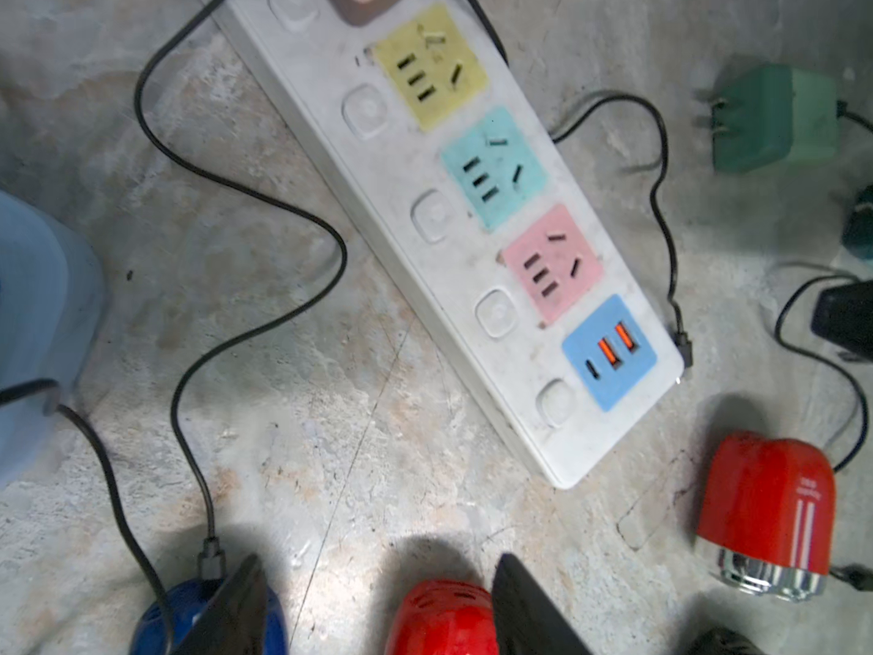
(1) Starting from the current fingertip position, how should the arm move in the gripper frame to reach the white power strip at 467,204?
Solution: right: 33 mm, up: 59 mm, forward: 98 mm
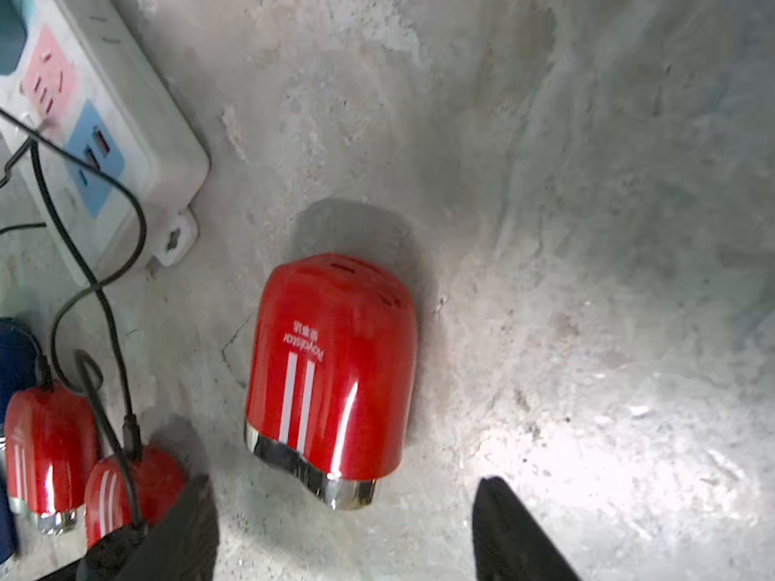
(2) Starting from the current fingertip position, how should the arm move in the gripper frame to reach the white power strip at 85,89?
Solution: left: 103 mm, up: 40 mm, forward: 141 mm
